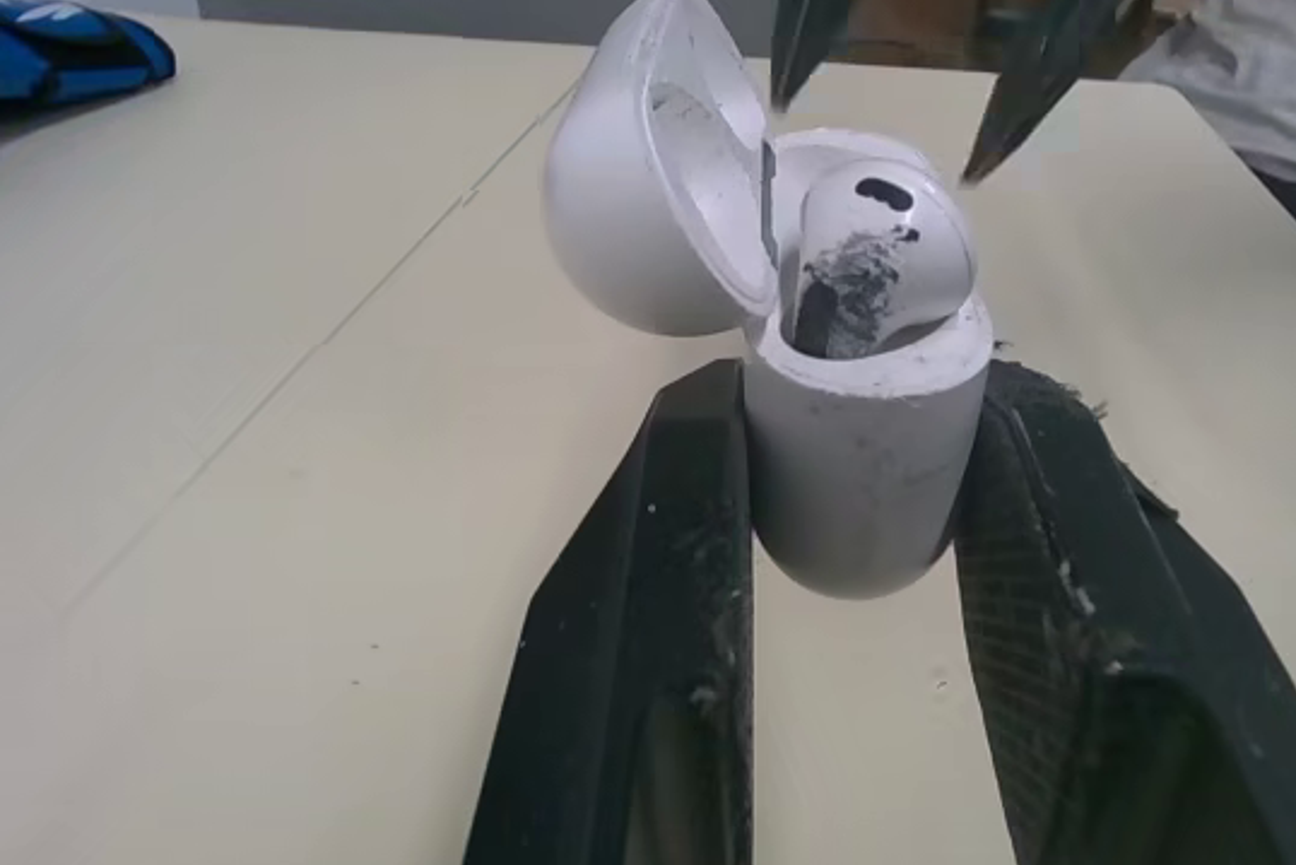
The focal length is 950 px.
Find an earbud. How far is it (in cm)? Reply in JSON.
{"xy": [885, 246], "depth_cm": 7.2}
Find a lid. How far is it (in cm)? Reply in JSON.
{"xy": [634, 131], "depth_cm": 7.0}
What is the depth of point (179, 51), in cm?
60.8
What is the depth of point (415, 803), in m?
0.188
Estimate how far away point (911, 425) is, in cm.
7.0
